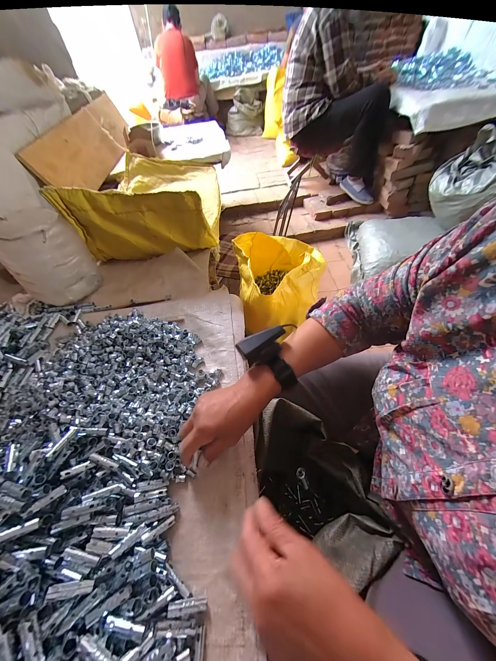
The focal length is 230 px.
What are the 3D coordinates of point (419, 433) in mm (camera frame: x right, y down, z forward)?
(181, 109, 239)

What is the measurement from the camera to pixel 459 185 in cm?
94.9

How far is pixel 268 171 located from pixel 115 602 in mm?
2189

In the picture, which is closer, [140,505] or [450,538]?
[450,538]

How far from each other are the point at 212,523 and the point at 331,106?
1.759 m

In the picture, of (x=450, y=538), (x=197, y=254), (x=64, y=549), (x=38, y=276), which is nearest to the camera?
(x=450, y=538)

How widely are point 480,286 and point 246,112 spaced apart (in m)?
2.382

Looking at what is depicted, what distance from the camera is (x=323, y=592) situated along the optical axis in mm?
177

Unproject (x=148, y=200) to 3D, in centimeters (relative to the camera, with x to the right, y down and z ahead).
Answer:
(-21.4, -27.8, 48.3)

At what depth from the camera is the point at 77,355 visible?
15.78 inches

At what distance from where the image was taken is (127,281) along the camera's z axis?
0.582 metres

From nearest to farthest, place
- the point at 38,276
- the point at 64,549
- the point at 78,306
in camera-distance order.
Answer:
1. the point at 64,549
2. the point at 38,276
3. the point at 78,306

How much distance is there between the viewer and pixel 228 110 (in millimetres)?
1770

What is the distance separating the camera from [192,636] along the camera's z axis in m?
0.222

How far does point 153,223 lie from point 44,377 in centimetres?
37.5

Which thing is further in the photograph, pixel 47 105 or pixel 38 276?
pixel 47 105

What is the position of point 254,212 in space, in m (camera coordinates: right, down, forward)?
(0.047, -0.856, 1.634)

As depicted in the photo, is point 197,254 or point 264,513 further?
point 197,254

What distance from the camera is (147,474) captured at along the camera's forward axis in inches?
12.08

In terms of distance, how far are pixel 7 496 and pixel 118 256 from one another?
53.3 centimetres

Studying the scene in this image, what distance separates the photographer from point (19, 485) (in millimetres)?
258

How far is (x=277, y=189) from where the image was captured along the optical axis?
162.8 centimetres

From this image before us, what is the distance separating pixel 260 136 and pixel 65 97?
6.173 feet
